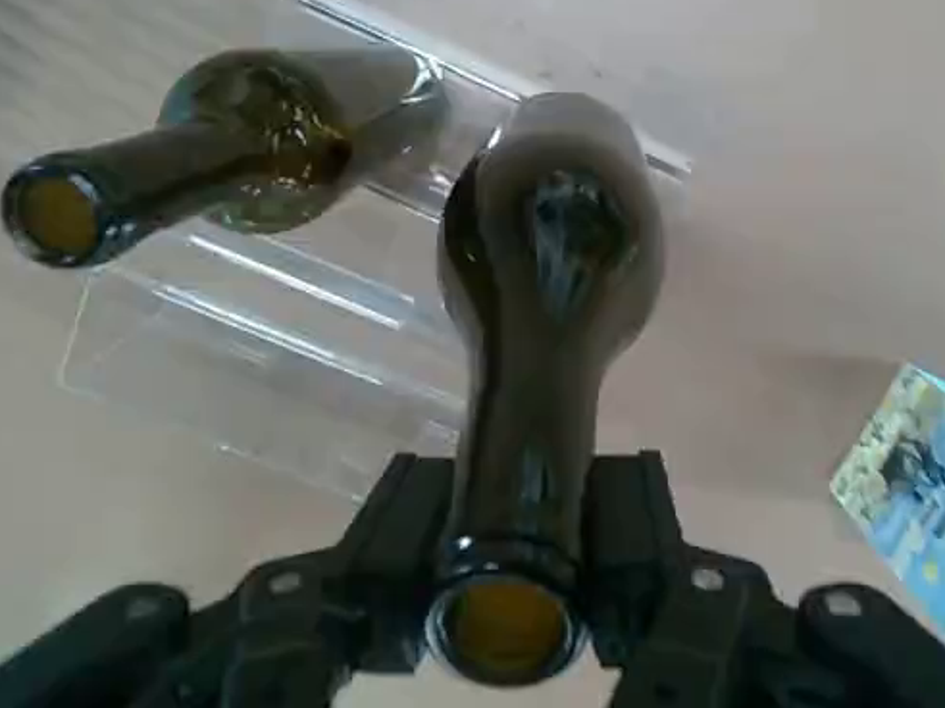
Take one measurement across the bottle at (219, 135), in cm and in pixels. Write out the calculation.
True size ~ 6.3 cm
Edge pixels: (206, 60), (237, 230)
Apparent size = sqrt((237 - 206)**2 + (230 - 60)**2) = 173 px
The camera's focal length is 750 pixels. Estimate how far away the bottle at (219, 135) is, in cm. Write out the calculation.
Distance from the camera = focal length * true size / apparent size = 750 * 6.3 / 173 = 27.3 cm
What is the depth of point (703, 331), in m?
0.560
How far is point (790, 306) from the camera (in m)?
0.556
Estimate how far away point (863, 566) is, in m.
0.615
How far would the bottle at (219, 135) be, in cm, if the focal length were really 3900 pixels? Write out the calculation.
Distance from the camera = focal length * true size / apparent size = 3900 * 6.3 / 173 = 142.0 cm
